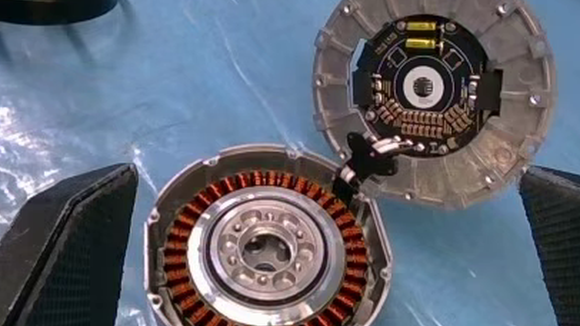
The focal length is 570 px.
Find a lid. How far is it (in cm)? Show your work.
Position in the image: (433, 59)
Edge pixels: (313, 85), (555, 85)
Size in pixels = 555 - 313 = 242 px
True size ≈ 9.0 cm
Distance = focal length × true size / size in pixels = 570 × 9.0 / 242 = 21.2 cm
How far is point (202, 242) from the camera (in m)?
0.212
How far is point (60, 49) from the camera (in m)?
0.310
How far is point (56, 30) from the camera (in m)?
0.320
